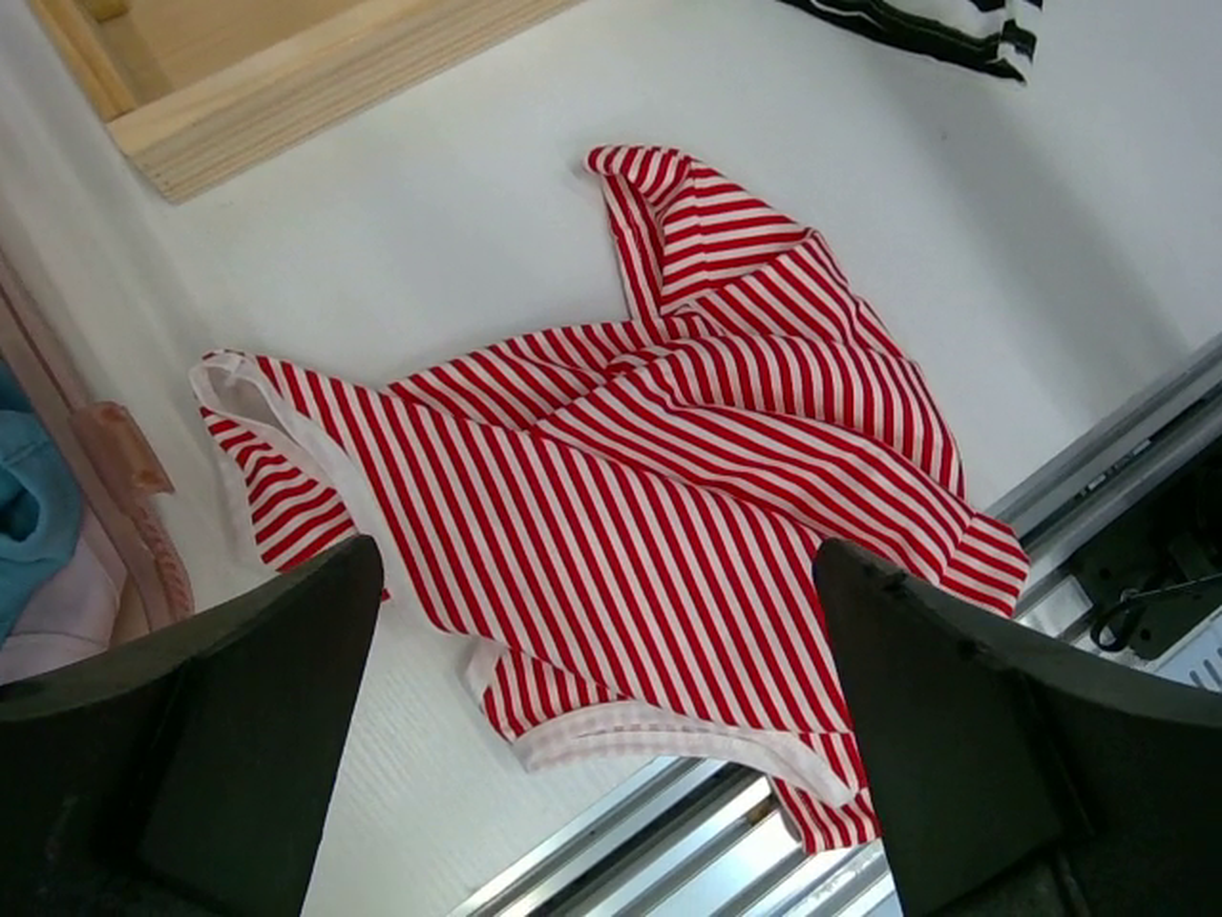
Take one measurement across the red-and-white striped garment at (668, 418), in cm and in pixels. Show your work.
Actual size ≈ 28.6 cm
Opposite edges: (478, 681), (807, 228)
Apparent size = sqrt((807 - 478)^2 + (681 - 228)^2) = 560 px
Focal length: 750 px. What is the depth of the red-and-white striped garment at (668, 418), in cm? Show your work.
Distance = focal length * actual size / apparent size = 750 * 28.6 / 560 = 38.3 cm
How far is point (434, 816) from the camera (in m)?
0.35
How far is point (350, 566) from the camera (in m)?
0.13
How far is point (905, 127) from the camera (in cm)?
42.5
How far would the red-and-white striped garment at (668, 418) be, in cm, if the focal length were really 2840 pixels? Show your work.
Distance = focal length * actual size / apparent size = 2840 * 28.6 / 560 = 145.0 cm
